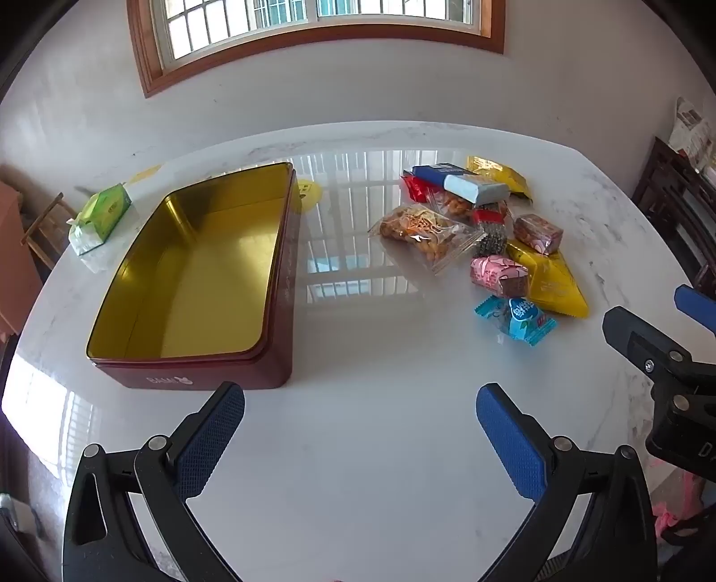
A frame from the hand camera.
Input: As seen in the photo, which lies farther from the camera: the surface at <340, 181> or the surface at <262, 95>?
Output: The surface at <262, 95>
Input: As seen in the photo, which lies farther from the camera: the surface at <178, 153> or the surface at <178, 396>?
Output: The surface at <178, 153>
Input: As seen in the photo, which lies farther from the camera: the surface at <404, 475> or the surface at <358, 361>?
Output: The surface at <358, 361>
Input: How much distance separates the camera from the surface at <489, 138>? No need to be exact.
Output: About 45 centimetres
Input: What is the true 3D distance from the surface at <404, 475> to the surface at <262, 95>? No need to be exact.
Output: About 122 centimetres
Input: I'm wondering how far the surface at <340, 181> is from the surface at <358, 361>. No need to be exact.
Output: About 25 centimetres
